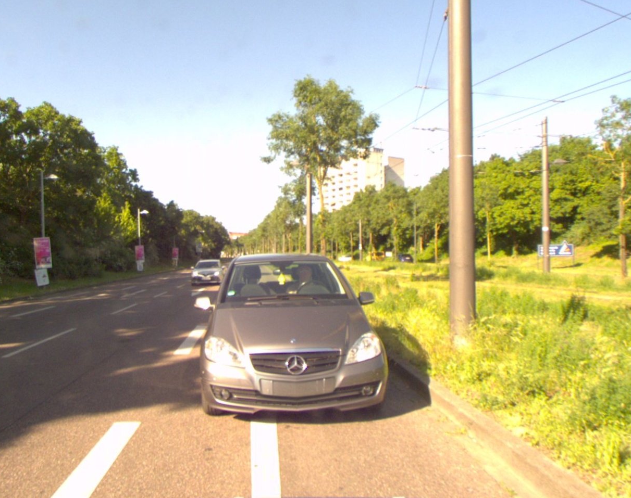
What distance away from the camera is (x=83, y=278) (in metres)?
32.2

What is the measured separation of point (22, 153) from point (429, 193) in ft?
96.5

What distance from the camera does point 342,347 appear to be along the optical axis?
4.42m

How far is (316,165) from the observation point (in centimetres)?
1827

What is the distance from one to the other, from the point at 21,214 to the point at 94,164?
5.90 m

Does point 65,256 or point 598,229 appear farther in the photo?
point 598,229

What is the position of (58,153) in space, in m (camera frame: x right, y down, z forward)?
(-15.42, -5.67, 26.09)

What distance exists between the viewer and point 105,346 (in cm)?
869

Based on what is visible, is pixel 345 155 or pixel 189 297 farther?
pixel 189 297

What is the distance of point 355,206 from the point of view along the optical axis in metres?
63.4

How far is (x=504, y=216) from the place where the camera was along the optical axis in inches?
1973

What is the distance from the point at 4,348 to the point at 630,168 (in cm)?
2211

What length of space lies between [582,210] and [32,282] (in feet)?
158

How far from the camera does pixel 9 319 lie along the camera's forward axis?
12879mm

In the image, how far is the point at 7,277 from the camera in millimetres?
24676

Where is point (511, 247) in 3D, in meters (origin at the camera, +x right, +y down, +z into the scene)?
(21.32, 0.00, 58.50)

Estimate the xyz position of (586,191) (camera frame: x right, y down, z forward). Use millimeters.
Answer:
(26183, -5594, 52848)

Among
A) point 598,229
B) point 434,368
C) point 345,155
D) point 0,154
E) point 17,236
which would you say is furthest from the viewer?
point 598,229

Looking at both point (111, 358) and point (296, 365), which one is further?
point (111, 358)

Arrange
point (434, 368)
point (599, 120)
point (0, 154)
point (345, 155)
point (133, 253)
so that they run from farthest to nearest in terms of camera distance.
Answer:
point (133, 253) → point (0, 154) → point (599, 120) → point (345, 155) → point (434, 368)

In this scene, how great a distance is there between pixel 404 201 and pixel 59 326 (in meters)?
41.6

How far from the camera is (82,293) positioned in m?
22.6

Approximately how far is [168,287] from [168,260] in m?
50.3
